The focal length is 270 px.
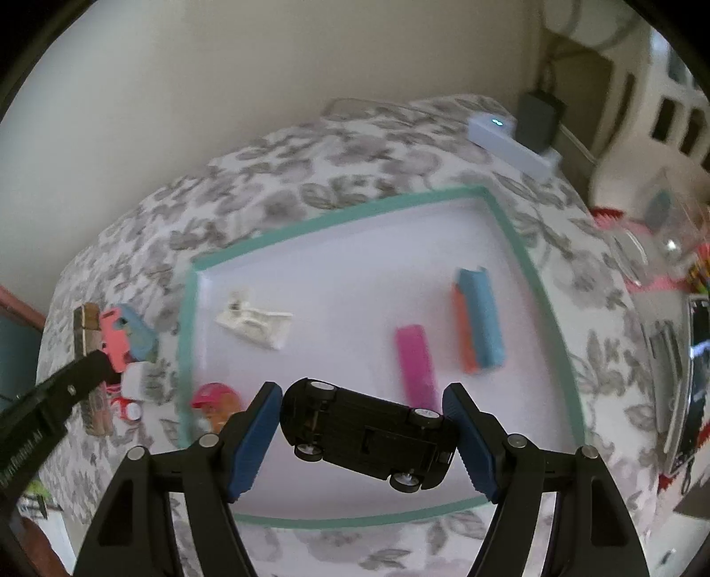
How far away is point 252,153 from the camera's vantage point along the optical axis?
350 millimetres

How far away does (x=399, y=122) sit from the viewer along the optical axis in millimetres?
311

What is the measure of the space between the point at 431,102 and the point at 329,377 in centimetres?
41.7

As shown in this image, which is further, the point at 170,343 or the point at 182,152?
the point at 182,152

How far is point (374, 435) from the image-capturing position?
0.096 m

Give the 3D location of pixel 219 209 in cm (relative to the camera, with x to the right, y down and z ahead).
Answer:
(-18.5, -13.7, 30.9)

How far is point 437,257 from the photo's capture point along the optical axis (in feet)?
0.714

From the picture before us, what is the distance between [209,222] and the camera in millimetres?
302

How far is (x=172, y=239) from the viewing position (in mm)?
313

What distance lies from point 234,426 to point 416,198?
21.2cm

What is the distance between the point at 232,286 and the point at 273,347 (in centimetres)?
8.6

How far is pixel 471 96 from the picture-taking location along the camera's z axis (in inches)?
12.41

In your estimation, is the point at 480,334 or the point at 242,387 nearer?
the point at 480,334

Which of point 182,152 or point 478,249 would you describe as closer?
point 478,249

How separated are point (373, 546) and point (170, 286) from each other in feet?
1.115

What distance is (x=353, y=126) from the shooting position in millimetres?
324

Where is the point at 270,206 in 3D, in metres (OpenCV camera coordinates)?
(-0.102, -0.122, 0.284)

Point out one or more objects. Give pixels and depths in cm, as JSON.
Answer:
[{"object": "white hair clip", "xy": [252, 321], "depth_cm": 18.8}, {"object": "tray", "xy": [527, 266], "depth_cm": 17.7}, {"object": "black toy car", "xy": [368, 433], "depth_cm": 9.7}, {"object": "pink bar", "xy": [415, 360], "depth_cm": 18.2}]
